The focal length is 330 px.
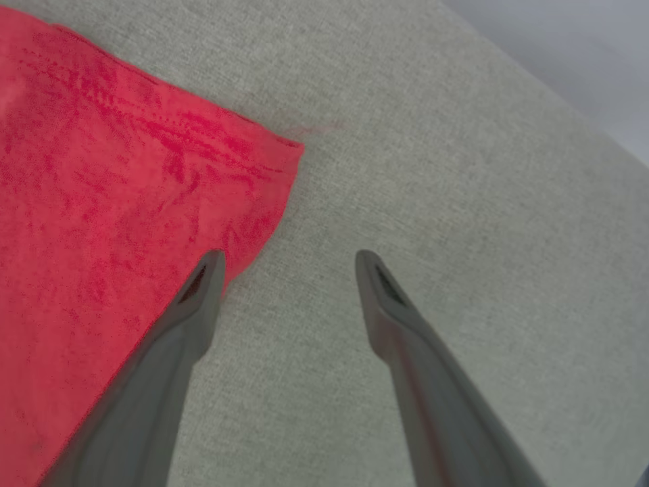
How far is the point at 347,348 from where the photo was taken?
0.168m

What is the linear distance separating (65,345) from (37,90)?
10.3 centimetres

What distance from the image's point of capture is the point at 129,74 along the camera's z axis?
11.9 cm

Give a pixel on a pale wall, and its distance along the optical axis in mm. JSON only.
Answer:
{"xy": [631, 61], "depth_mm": 315}

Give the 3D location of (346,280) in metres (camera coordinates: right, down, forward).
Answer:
(0.010, 0.018, 0.162)

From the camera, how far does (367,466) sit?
0.621 ft

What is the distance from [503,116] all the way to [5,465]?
0.977 ft

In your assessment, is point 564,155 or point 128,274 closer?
point 128,274

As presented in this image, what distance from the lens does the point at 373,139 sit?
0.513 feet

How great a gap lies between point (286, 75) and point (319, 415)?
16.5cm

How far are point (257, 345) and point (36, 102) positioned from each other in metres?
0.135

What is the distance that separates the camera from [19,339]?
0.121m

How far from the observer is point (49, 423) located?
13.1 cm

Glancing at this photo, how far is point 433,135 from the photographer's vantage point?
167mm

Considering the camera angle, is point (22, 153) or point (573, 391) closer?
point (22, 153)

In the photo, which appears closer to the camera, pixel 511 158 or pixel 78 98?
pixel 78 98

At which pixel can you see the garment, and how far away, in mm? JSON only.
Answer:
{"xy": [22, 237], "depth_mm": 115}

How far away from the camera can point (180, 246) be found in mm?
135

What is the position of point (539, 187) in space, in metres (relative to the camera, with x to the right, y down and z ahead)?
(0.118, -0.031, 0.194)
